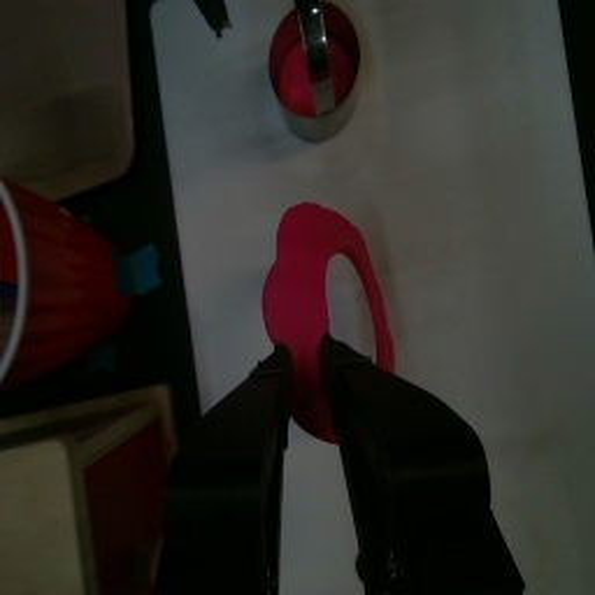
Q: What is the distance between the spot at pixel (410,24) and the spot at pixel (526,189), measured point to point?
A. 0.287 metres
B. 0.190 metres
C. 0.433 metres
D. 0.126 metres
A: D
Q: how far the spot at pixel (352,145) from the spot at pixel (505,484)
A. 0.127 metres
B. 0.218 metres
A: B
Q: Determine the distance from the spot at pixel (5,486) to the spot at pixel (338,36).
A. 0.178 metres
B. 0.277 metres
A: B
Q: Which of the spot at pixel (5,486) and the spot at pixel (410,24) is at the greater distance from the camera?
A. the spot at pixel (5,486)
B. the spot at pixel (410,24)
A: B
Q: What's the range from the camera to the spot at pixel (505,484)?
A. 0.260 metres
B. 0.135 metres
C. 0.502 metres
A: A
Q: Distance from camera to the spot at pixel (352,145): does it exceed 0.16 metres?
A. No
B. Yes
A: B
